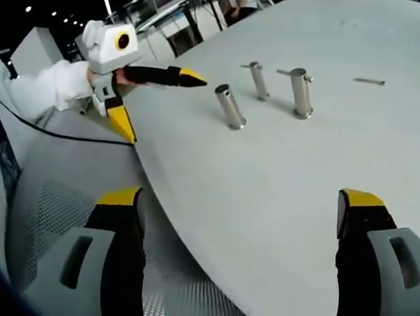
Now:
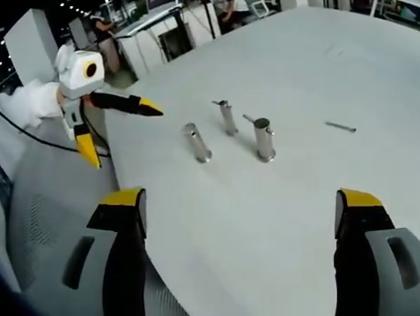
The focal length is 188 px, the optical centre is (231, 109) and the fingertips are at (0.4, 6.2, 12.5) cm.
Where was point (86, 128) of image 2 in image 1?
[119, 101]
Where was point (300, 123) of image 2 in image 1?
[330, 82]
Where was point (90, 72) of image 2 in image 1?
[122, 44]
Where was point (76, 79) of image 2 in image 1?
[106, 53]
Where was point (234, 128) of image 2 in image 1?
[265, 93]
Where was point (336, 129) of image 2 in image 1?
[365, 84]
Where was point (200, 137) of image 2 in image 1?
[234, 100]
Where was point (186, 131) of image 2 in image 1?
[220, 93]
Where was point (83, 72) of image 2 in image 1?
[114, 44]
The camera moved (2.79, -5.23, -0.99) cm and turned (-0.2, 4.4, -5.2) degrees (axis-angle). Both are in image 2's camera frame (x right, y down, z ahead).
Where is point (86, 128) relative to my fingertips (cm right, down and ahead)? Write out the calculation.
Same point in image 1: (119, 101)
Lens distortion: too large to triangulate
Estimated depth: about 18.7 cm
Right of the camera: about -18.5 cm
Down from the camera: about 2.4 cm
From the fingertips = (right, down, depth) - fingertips = (-18.5, 2.4, 18.7) - (0.4, 6.2, 12.5) = (-18.9, -3.8, 6.2) cm
Between the fingers? no
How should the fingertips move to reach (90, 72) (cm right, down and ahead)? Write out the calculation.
Same point in image 1: (122, 44)
Lens distortion: too large to triangulate
Estimated depth: about 22.3 cm
Right of the camera: about -21.5 cm
Down from the camera: about -5.6 cm
From the fingertips = (right, down, depth) - fingertips = (-21.5, -5.6, 22.3) - (0.4, 6.2, 12.5) = (-21.9, -11.8, 9.8) cm
Between the fingers? no
